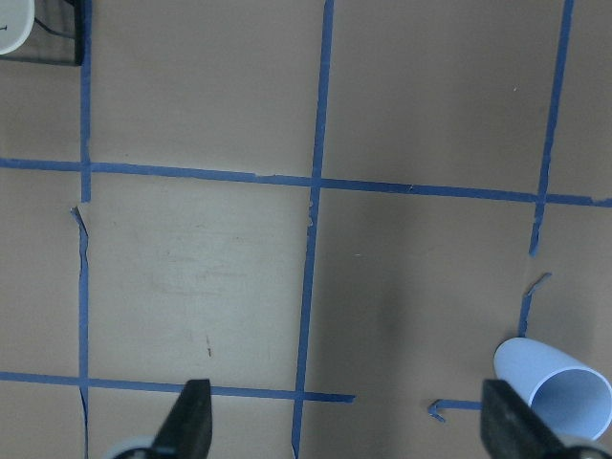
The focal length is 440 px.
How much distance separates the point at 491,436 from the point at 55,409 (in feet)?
1.671

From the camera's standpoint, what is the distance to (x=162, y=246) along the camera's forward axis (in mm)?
470

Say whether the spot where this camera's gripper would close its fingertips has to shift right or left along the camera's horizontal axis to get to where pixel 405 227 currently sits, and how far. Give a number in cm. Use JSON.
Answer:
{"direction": "right", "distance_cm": 9.1}

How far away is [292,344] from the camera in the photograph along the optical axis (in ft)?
1.595

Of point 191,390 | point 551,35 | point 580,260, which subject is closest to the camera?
point 191,390

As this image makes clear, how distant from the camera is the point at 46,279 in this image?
0.472m

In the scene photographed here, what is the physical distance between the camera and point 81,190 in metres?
0.460

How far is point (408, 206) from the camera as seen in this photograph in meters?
0.468

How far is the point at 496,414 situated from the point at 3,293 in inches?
20.20

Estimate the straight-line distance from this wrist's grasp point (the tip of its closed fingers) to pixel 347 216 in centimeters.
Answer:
31.8

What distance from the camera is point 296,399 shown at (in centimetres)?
49.5

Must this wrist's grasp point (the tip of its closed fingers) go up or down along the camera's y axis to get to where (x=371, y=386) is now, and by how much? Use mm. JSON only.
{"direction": "down", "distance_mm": 116}

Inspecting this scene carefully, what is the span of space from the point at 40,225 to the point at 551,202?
1.768 feet

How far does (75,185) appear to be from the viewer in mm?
460

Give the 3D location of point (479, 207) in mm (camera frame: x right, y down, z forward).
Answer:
(181, -26, 469)

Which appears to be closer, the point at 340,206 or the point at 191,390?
the point at 191,390

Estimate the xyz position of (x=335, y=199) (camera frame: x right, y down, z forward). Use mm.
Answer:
(28, -34, 466)

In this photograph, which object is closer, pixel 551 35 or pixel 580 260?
pixel 551 35

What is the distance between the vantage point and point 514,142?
1.512 feet

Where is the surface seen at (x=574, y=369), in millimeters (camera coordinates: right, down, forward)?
(258, 134, 429)

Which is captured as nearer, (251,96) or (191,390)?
(191,390)

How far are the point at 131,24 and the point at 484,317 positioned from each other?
47.7cm

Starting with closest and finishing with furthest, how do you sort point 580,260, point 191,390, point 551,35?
point 191,390 → point 551,35 → point 580,260

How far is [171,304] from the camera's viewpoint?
478 millimetres

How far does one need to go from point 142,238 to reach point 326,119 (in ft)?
0.753

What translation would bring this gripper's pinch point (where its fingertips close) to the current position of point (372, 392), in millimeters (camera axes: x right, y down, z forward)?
(59, 122, 335)

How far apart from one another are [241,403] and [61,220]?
0.904ft
